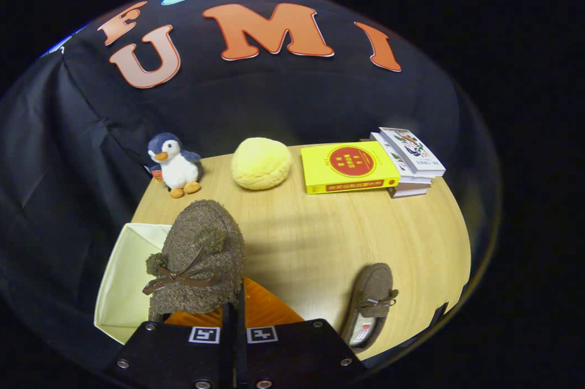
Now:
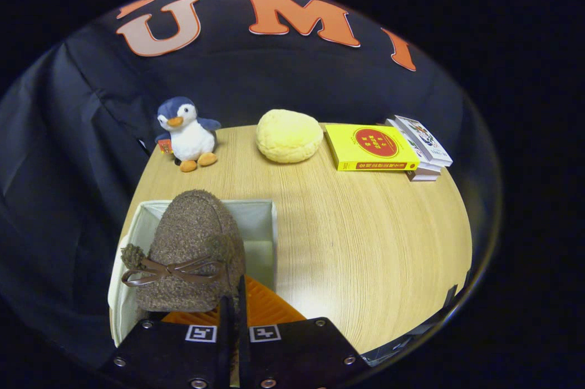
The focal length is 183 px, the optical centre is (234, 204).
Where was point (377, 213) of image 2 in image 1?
[344, 235]
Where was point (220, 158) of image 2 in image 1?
[204, 186]
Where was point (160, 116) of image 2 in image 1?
[149, 151]
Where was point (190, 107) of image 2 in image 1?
[173, 142]
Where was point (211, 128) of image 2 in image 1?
[192, 160]
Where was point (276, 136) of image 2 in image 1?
[243, 166]
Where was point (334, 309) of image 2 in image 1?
hidden
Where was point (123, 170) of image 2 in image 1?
[130, 192]
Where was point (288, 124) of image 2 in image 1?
[254, 154]
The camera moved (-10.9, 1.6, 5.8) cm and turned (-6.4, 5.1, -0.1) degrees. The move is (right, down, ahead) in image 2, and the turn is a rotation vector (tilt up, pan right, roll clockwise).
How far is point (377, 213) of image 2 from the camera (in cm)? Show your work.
In image 1: (344, 235)
Lens distortion: too large to triangulate
Estimated depth ≈ 31.9 cm
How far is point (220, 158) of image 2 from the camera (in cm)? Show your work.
In image 1: (204, 186)
Lens distortion: too large to triangulate
Estimated depth ≈ 49.6 cm
